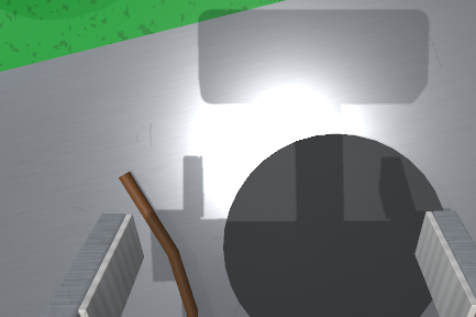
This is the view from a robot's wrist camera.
fingers to the coaster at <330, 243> how far
A) 11.4 cm B) 7.9 cm
B
what sideways move puts the gripper in line with the surface at <74, 168>?
A) left 9.0 cm B) right 9.0 cm
A
remaining gripper advance to the surface at <74, 168>?
A) 4.0 cm B) 12.4 cm C) 2.3 cm D) 7.1 cm
D
